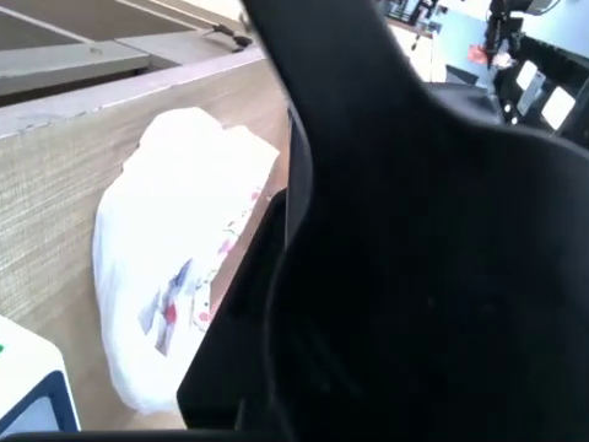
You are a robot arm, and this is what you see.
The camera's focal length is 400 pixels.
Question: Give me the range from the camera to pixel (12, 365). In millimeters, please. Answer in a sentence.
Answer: Pixel (12, 365) has a depth from the camera of 246 millimeters.

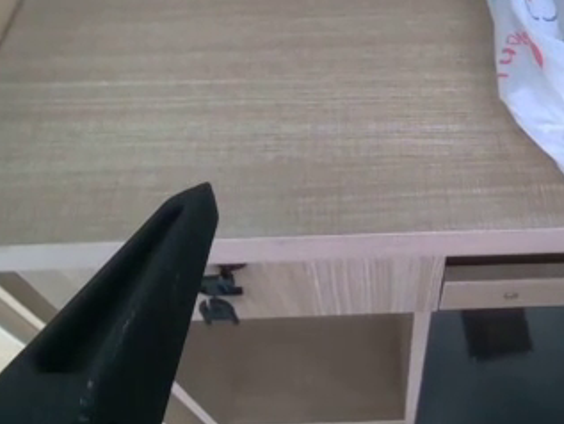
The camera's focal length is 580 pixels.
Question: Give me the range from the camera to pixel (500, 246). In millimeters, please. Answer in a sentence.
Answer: Pixel (500, 246) has a depth from the camera of 337 millimeters.

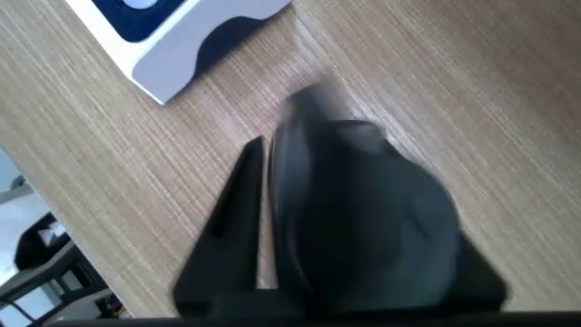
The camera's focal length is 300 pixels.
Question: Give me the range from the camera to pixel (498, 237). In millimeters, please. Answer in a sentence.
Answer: Pixel (498, 237) has a depth from the camera of 182 millimeters.

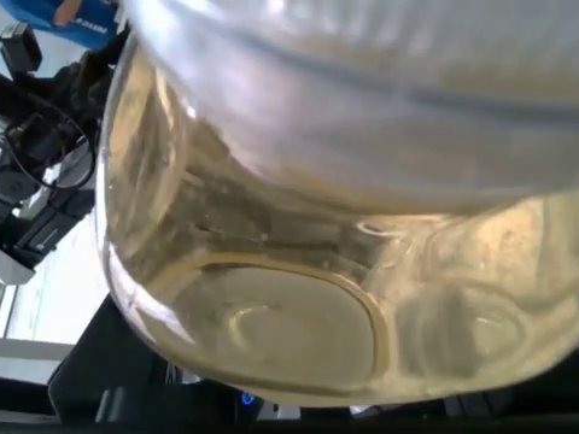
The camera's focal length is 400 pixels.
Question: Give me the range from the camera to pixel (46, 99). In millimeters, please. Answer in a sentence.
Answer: Pixel (46, 99) has a depth from the camera of 491 millimeters.

